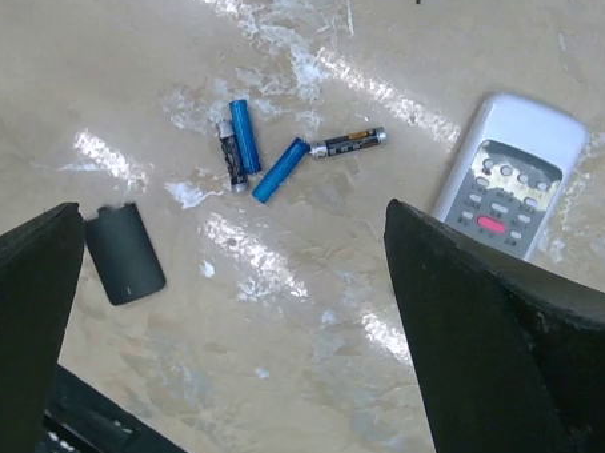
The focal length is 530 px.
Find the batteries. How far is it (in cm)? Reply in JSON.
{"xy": [277, 171], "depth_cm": 29.9}
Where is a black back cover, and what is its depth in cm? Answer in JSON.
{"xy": [124, 252], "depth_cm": 31.9}
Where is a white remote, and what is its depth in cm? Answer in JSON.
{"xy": [503, 176], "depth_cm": 27.3}
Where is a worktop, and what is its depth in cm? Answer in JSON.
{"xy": [0, 23], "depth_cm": 32.8}
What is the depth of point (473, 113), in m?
0.290
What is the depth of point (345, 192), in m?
0.303
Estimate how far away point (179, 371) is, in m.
0.323
